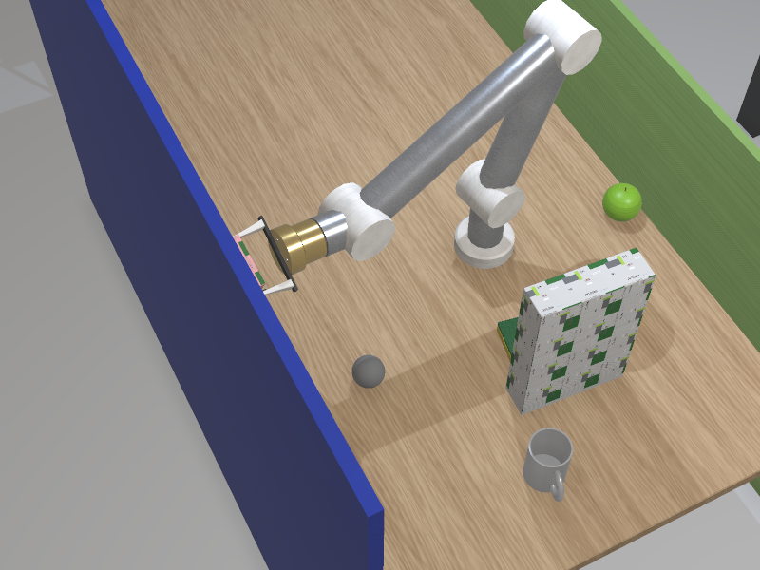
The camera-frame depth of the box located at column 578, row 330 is 1.84 meters.
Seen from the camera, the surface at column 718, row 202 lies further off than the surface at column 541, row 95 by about 0.42 meters.
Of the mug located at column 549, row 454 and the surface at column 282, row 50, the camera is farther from the surface at column 282, row 50.
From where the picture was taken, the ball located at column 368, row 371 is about 1.99 meters away.
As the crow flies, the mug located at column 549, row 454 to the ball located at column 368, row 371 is 0.33 meters.
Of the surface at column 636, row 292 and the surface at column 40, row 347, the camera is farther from the surface at column 40, row 347.
